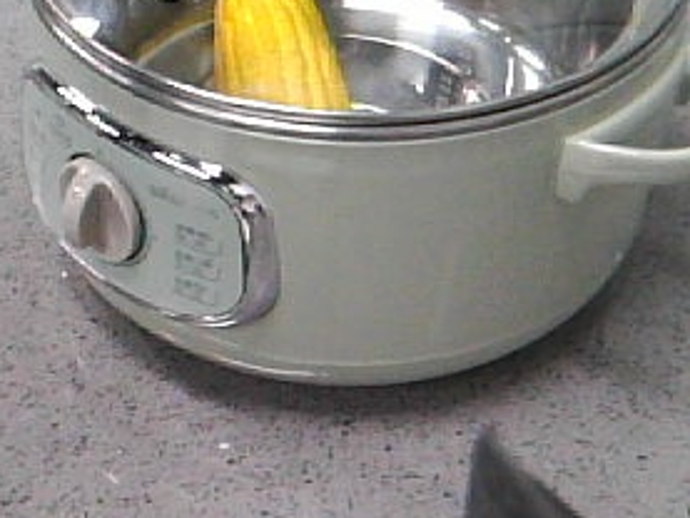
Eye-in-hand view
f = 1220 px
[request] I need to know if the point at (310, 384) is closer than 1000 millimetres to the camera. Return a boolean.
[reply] true
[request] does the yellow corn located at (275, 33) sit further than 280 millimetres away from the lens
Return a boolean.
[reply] true
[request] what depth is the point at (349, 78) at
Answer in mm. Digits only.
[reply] 517
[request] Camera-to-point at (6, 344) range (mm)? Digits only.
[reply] 475
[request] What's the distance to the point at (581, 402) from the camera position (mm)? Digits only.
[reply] 474
